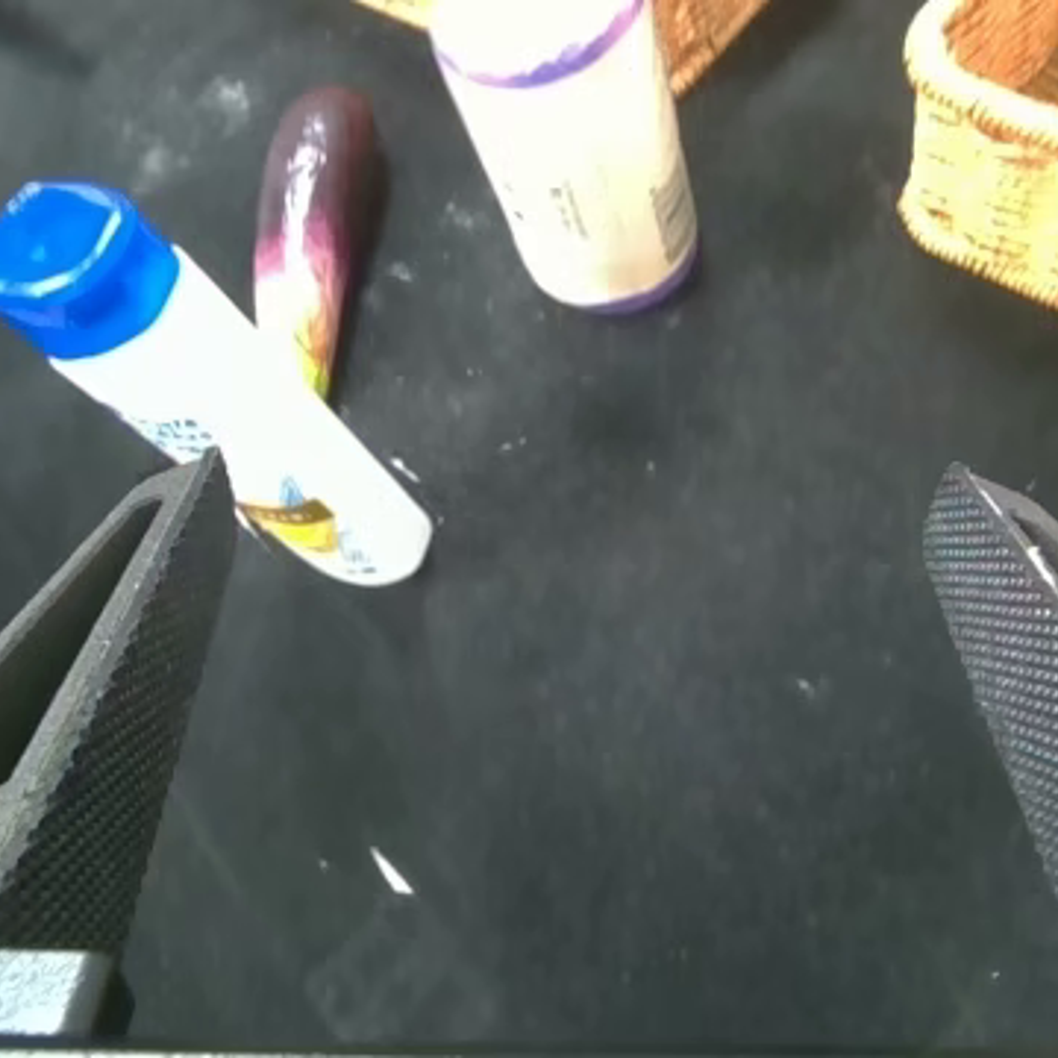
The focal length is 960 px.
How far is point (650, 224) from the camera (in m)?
0.316
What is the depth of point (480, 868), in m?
0.285
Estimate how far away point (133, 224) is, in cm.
20.5
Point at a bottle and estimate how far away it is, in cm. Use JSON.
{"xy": [86, 280], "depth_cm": 20.0}
